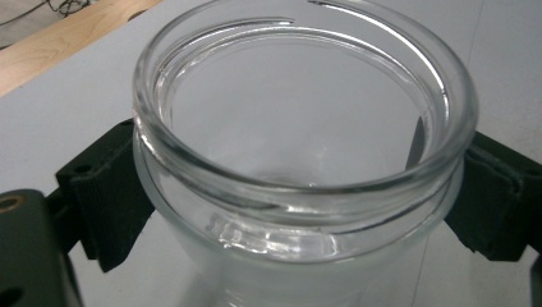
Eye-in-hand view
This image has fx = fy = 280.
Operator: depth from camera for the point at column 37, row 99
(in inches)
Robot: 8.0 in
Operator: Tell which is farther away: the point at column 164, row 248 or the point at column 139, row 168.
Robot: the point at column 164, row 248
Operator: how far apart the point at column 37, row 99 and the point at column 139, row 168
(in inches)
Robot: 7.4 in
Operator: I need to know: is the point at column 124, row 291 over 6.9 in from the camera? Write 1 for yes and 0 for no.
Robot: 0
Operator: Work out how far the point at column 14, row 163 is from the camera's viewpoint. (in inches)
Robot: 6.7 in
Operator: In this image, is the point at column 26, row 125 over 4 in away from the camera? Write 1 for yes and 0 for no.
Robot: 1
Operator: From this vantage point, how far off is the point at column 67, row 41 (inches)?
Robot: 11.1 in
